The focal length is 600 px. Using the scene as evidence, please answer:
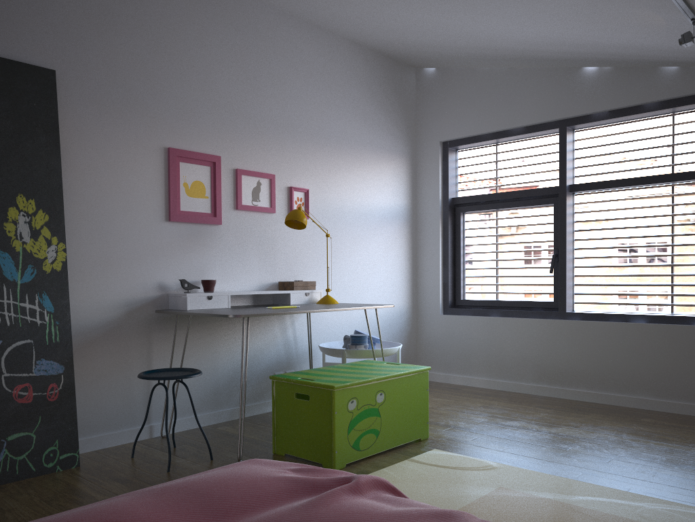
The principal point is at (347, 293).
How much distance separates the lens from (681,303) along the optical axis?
4.19 m

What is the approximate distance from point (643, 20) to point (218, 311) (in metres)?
2.79

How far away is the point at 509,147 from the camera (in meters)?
5.04

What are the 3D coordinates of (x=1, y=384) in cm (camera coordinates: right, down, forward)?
(-160, 42, 278)

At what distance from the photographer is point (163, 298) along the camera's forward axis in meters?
3.60

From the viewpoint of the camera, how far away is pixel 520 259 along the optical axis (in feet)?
16.4

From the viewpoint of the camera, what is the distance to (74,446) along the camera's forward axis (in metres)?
3.00

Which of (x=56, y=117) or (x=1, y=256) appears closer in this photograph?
(x=1, y=256)

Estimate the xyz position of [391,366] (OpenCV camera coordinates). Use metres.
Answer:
(0.26, 0.42, 3.50)

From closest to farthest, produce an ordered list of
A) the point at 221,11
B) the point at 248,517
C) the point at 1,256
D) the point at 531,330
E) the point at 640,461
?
the point at 248,517, the point at 1,256, the point at 640,461, the point at 221,11, the point at 531,330

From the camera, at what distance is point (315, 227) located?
453cm

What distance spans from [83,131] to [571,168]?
347 centimetres

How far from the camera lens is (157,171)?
140 inches

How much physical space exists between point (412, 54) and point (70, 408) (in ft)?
12.2

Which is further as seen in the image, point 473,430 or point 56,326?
point 473,430

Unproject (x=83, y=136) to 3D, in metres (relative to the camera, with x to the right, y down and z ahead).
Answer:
(-1.42, -0.85, 3.23)

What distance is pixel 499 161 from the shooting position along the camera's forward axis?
510 cm

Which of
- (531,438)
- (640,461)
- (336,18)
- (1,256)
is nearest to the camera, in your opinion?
(1,256)

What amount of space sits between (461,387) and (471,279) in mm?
949

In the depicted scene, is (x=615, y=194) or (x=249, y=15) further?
(x=615, y=194)

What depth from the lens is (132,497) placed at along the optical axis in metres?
1.34

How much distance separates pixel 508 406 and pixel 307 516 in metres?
3.43

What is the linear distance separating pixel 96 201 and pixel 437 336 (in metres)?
3.13
